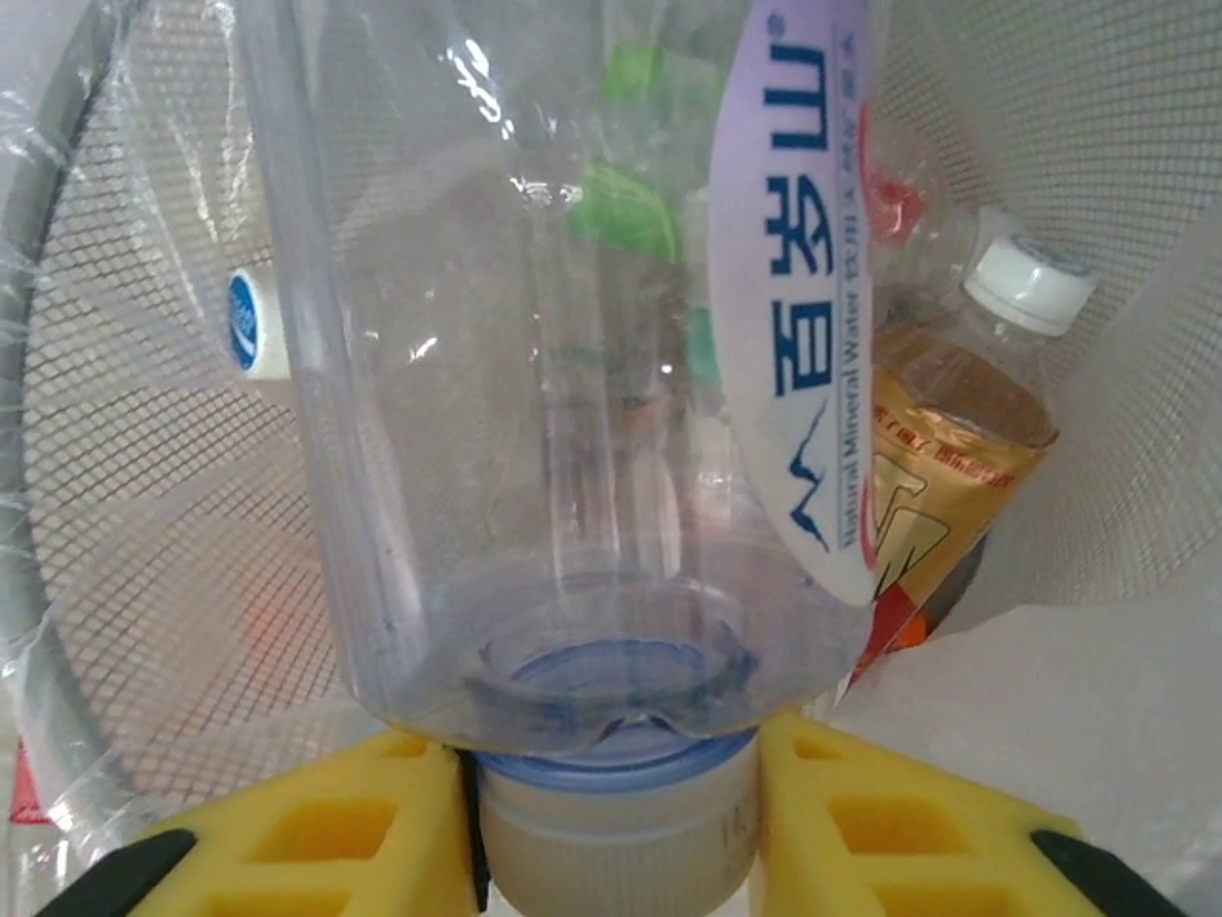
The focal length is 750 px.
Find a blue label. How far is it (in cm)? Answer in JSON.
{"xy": [243, 323], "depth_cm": 18.8}
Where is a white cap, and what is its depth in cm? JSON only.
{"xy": [1020, 281], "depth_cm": 20.6}
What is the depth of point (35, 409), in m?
0.158
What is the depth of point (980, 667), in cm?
33.5
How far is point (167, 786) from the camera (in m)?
0.141
